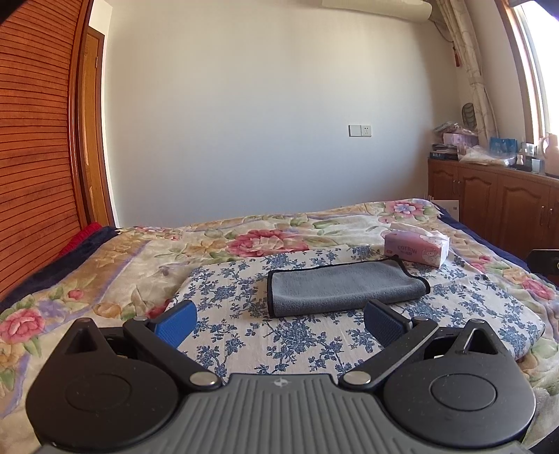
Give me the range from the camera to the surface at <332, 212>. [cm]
Maybe 107.6 centimeters.
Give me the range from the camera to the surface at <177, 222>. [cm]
Maybe 183.0 centimeters.
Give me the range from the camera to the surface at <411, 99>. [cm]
Maybe 160.1 centimeters.
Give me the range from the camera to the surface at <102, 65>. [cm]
Maybe 131.6 centimeters.
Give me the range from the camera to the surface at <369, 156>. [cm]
Maybe 174.8 centimeters.
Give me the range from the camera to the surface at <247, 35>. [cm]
Maybe 139.9 centimeters.
